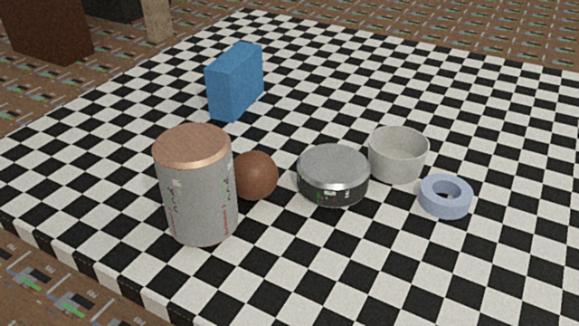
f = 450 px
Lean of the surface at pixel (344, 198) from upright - 0 degrees
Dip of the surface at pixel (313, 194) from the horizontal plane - 90 degrees
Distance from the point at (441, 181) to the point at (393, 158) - 0.07 meters
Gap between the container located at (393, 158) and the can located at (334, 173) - 0.01 meters
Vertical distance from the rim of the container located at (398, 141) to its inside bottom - 0.03 meters
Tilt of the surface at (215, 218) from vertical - 0 degrees
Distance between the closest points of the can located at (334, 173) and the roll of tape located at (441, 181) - 0.06 meters
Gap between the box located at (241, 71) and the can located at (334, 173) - 0.15 meters
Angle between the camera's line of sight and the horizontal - 38 degrees
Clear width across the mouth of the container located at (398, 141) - 0.07 meters
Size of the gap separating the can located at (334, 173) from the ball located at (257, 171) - 0.02 meters
